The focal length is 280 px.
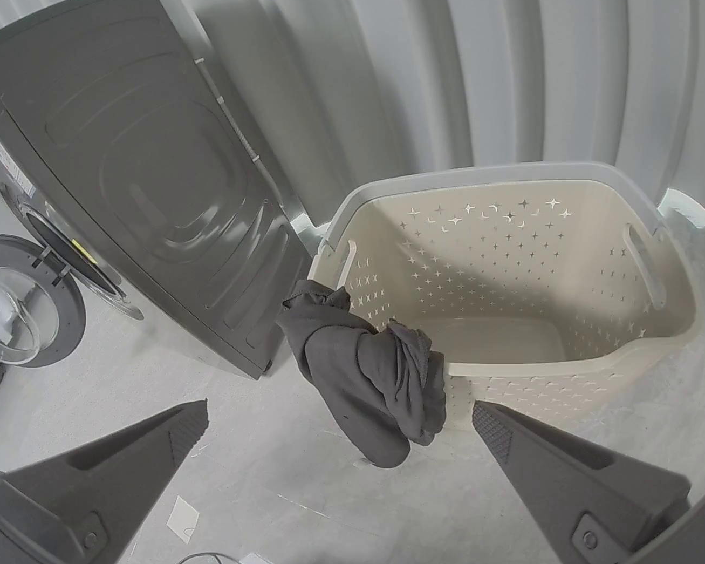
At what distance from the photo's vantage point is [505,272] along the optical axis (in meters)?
0.457

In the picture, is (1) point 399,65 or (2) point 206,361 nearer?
(1) point 399,65

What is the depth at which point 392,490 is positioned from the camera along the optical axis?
1.403 ft

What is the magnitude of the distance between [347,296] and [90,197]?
0.389m

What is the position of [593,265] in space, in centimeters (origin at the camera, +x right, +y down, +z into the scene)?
(35.3, -1.8, 33.9)

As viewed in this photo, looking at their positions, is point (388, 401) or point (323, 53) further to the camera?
point (323, 53)

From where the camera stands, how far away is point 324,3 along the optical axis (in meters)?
0.431

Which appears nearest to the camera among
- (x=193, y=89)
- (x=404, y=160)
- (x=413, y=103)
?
(x=193, y=89)

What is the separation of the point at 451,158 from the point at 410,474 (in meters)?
0.690

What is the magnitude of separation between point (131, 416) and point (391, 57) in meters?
1.256

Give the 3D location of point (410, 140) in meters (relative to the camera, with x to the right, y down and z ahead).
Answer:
(0.157, -0.367, 0.675)

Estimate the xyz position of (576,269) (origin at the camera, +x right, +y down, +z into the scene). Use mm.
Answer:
(355, -15, 376)

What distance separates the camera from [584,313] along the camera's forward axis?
1.240 ft

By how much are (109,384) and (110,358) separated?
0.149 meters

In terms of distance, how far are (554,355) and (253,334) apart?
2.078ft

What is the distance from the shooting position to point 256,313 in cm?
62.3

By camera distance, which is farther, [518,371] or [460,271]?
[460,271]

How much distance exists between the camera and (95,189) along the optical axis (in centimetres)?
29.4

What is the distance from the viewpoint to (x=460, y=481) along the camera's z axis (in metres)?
0.403

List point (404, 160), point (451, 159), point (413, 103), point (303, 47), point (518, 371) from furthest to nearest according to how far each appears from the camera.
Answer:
1. point (404, 160)
2. point (451, 159)
3. point (413, 103)
4. point (303, 47)
5. point (518, 371)

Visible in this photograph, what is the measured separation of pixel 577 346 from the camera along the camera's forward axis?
0.405 meters

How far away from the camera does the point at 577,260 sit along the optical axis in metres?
0.366

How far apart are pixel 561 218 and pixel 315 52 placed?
0.583m
